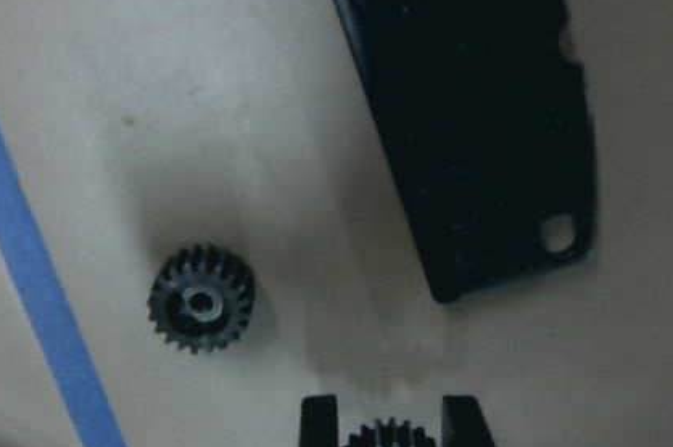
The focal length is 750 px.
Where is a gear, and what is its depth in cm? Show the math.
Position in the image: (203, 291)
Edges: (183, 347), (223, 247)
Size in pixels = sqrt((223 - 183)^2 + (347 - 247)^2) = 108 px
Physical size: about 2.2 cm
Depth = focal length * physical size / size in pixels = 750 * 2.2 / 108 = 15.3 cm
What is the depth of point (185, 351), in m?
0.17
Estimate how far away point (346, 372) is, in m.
0.17
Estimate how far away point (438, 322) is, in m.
0.17
